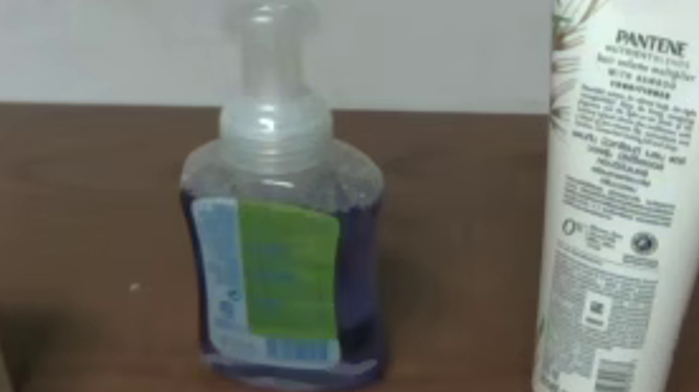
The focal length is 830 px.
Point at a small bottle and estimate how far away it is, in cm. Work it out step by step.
Pixel: (279, 185)
Edge pixels: (180, 187), (380, 182)
Size in pixels = √((380 − 180)² + (187 − 182)²) = 200 px
True size ≈ 7.6 cm
Depth = focal length × true size / size in pixels = 830 × 7.6 / 200 = 31.5 cm
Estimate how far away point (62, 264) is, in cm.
43.2
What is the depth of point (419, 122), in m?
0.601
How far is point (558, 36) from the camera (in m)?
0.258
